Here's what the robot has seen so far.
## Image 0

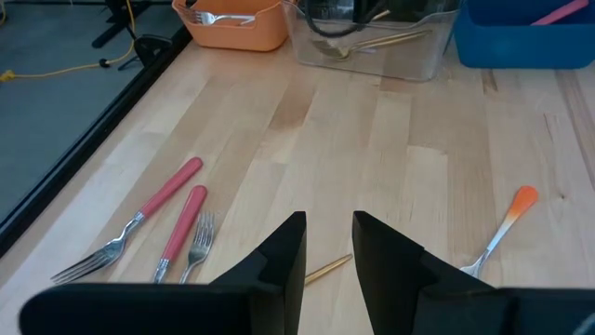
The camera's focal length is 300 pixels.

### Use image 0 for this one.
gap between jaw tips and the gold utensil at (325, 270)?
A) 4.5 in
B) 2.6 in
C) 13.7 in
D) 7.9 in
D

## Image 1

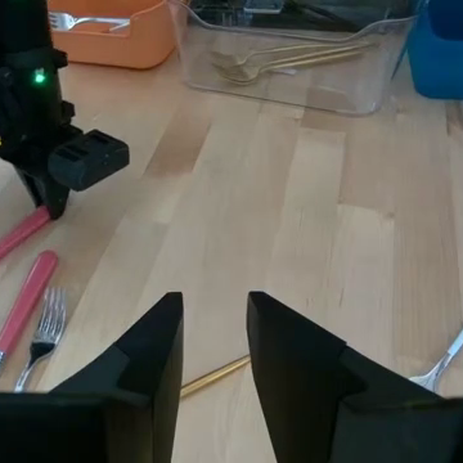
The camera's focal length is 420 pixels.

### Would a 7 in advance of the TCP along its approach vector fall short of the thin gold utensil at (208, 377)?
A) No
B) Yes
A

